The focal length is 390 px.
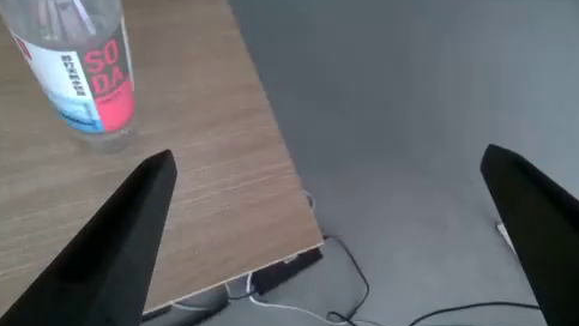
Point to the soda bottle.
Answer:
[70,55]

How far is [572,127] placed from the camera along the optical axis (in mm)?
1629

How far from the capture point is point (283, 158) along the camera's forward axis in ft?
1.191

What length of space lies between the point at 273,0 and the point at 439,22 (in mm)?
719

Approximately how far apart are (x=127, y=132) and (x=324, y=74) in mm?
1100

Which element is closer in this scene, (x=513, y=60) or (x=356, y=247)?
(x=356, y=247)

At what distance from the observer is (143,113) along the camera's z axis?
34.0cm

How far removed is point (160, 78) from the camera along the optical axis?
35.5 cm

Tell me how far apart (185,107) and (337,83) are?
107.2cm

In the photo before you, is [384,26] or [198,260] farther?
[384,26]

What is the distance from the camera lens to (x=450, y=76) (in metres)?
1.535

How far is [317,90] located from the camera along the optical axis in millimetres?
1329

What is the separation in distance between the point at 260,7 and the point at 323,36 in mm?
243

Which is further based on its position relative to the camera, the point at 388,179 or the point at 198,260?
the point at 388,179

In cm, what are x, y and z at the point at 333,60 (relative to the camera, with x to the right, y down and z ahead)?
(15.7, -36.8, 139.6)

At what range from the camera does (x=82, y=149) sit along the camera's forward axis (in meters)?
0.315

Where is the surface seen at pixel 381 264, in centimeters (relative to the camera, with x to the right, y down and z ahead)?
(27.9, 30.7, 115.7)

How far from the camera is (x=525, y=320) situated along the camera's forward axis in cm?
123.5
